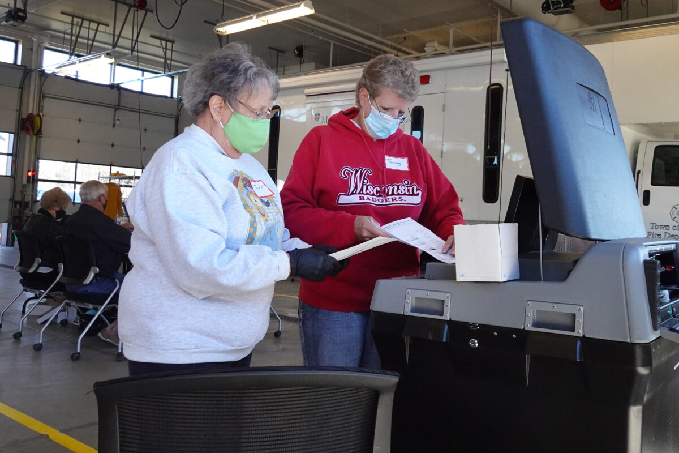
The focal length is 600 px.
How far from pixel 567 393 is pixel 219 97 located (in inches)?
39.6

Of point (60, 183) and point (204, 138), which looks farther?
point (60, 183)

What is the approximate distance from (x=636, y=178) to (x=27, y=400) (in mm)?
5653

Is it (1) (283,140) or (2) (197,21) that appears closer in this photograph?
(1) (283,140)

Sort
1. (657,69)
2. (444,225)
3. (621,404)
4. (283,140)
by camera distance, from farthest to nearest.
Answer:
(283,140)
(657,69)
(444,225)
(621,404)

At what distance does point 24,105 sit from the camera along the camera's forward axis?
1551cm

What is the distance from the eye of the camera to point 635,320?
105 cm

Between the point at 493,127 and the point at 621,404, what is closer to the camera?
the point at 621,404

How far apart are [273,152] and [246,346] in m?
6.10

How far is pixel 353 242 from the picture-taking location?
1705mm

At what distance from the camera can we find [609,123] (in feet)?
5.11

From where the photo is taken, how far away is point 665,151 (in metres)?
5.84

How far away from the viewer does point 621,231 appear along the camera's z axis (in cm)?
138

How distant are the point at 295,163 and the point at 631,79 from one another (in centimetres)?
435

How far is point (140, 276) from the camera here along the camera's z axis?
1.31 m

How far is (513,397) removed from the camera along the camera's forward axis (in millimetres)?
1180

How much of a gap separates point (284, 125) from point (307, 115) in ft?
1.46

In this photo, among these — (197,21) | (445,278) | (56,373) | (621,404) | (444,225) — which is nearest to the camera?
(621,404)

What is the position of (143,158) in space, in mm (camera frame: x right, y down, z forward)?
(-5833, -2029, 17828)

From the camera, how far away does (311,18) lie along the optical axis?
11695mm

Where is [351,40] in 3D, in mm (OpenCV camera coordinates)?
(266, -4064, 13102)

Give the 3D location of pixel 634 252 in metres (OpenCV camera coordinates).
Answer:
(0.55, 0.05, 1.12)

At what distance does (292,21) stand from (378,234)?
11.4 meters
